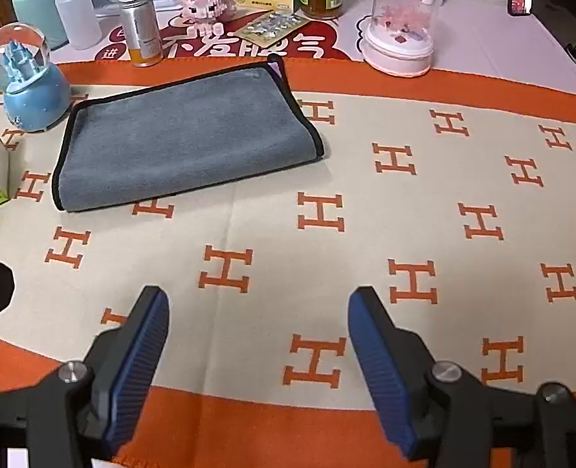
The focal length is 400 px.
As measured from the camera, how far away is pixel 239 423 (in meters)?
0.292

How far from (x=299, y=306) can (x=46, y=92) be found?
0.417 meters

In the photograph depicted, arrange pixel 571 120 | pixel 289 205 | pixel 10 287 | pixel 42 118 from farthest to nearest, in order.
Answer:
pixel 571 120
pixel 42 118
pixel 289 205
pixel 10 287

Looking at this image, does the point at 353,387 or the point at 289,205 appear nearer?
the point at 353,387

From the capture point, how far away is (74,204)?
0.375m

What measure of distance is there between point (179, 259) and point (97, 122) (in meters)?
0.230

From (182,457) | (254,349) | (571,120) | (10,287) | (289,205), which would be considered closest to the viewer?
(10,287)

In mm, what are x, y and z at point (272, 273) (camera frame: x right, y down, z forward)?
(-14, 36, 363)

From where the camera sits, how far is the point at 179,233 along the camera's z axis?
38.3 centimetres

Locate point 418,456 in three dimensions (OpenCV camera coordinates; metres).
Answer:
(0.029, 0.050, 0.075)

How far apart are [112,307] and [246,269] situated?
13.2cm

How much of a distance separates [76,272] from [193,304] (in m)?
0.129

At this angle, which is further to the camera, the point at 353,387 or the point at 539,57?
the point at 539,57

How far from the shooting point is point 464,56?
0.548 metres

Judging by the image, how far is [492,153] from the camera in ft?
1.442

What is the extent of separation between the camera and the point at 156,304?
0.112 m

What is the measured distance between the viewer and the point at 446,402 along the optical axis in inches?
3.15

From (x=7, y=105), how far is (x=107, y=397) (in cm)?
51.7

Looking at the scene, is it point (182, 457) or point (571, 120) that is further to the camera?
point (571, 120)

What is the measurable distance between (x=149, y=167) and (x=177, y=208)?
0.056 metres

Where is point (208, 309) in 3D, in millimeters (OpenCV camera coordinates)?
(-69, 68, 343)

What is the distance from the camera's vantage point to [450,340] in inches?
12.88

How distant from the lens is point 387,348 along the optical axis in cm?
9.8
